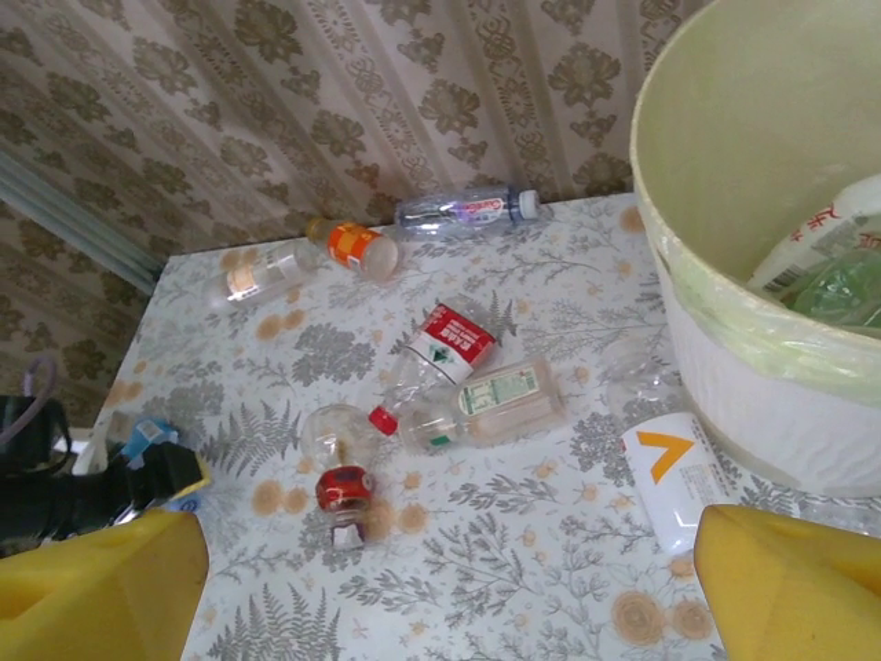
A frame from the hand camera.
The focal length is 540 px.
**Question:** Which of the liner seen at column 750, row 338 or the white bottle seen at column 812, row 227 could a straight wire from the camera reach only using the longer length?
**Answer:** the white bottle

**Question:** Moving straight at a fixed speed, which of the green bottle seen at column 843, row 287 or the liner seen at column 750, row 338 would take the camera more seconds to touch?
**Answer:** the green bottle

**Question:** Suppose the lens faces south horizontally: is the green bottle seen at column 843, row 287 more to the east or west of the image centre?
**Answer:** west

**Question:** When handing tools across in bottom-to-top image order, which of the white bottle seen at column 812, row 227 or the liner seen at column 750, row 338 passes over first?
**Answer:** the liner

**Question:** To push the liner seen at column 750, row 338 away from the gripper, which side of it should your hand go on, right or left, as seen from the camera?
**Answer:** left

